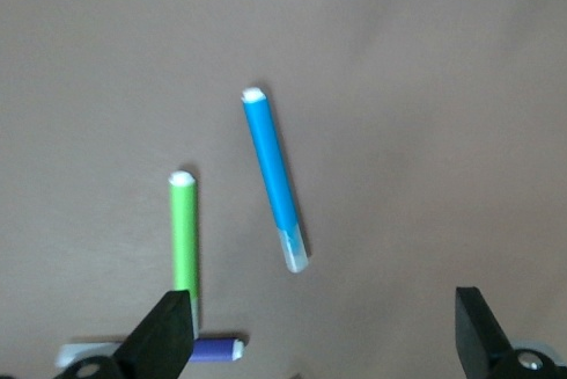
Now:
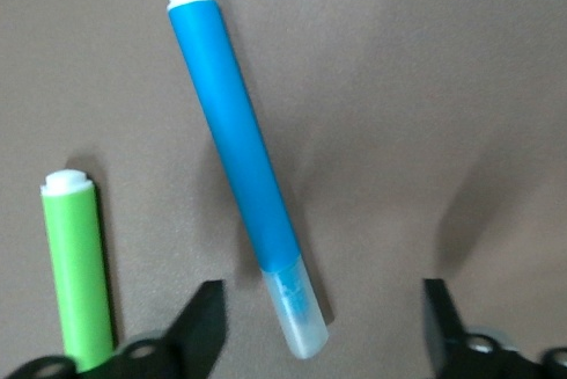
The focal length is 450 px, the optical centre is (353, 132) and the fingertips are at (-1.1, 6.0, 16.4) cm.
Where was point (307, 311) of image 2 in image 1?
[298, 249]
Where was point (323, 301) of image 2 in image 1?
[307, 246]
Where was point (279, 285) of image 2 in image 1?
[286, 235]
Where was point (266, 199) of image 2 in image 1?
[283, 195]
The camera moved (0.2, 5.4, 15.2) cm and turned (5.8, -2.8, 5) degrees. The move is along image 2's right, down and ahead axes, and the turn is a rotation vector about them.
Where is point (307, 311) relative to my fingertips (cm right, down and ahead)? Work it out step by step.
Match in image 1: (298, 249)
Lens distortion: small, but the shift is too small to rely on once the turn is undone
Depth by eye ≈ 16.0 cm
Right of the camera = (x − centre x) × depth ÷ focal length = (307 − 353) × 16.0 ÷ 450 = -1.6 cm
Down from the camera = (y − centre y) × depth ÷ focal length = (311 − 132) × 16.0 ÷ 450 = 6.4 cm
Offset = (right, down, depth) − fingertips = (-1.6, 6.4, 16.0) − (-1.1, 6.0, 16.4) = (-0.5, 0.4, -0.4) cm
Would the fingertips close on that exact spot? yes
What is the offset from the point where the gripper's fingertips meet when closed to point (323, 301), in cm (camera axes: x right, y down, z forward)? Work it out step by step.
Match in image 1: (307, 246)
Lens distortion: small
With the camera's turn undone = (307, 246) rotated by (-5.8, 2.8, -5) degrees = (340, 298)
Shift in x = 340 − 323 = 17 px
Pixels from centre = 340 − 353 = -13 px
Depth = (focal length × move right − pixels from centre × move ahead) ÷ shift = (450 × 0.2 − (-13) × 15.2) ÷ 17 = (90 − (-197.6)) ÷ 17 = 287.6 ÷ 17 = 16.9 cm
Right of the camera = (x − centre x) × depth ÷ focal length = (323 − 353) × 16.9 ÷ 450 = -1.1 cm
Down from the camera = (y − centre y) × depth ÷ focal length = (301 − 132) × 16.9 ÷ 450 = 6.3 cm
Offset = (right, down, depth) − fingertips = (-1.1, 6.3, 16.9) − (-1.1, 6.0, 16.4) = (0.0, 0.3, 0.5) cm
Would the fingertips close on that exact spot? yes
